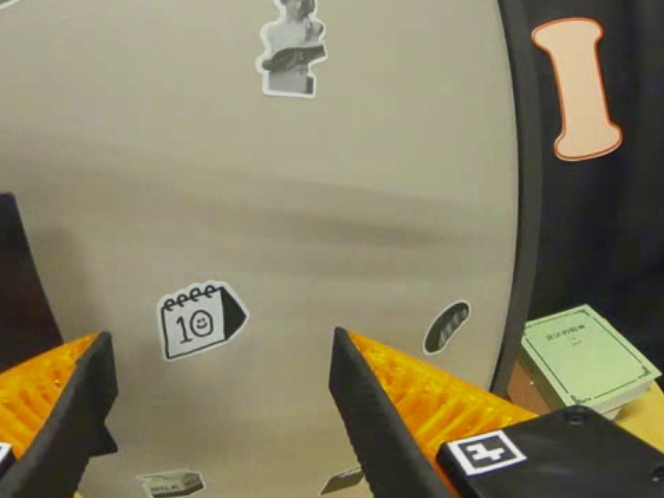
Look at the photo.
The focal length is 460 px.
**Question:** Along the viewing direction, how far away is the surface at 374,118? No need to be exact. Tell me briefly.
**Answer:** Around 23 centimeters.

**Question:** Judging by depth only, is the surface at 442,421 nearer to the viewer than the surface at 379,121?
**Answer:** yes

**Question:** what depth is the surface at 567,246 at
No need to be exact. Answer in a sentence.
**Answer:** Its depth is about 84 centimeters.

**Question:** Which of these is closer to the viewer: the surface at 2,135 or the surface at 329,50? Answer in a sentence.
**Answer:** The surface at 2,135 is nearer the lens.

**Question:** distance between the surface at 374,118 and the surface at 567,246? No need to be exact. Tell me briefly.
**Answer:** Approximately 78 centimeters.

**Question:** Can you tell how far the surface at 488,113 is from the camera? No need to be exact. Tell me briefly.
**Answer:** 28 centimeters, roughly.

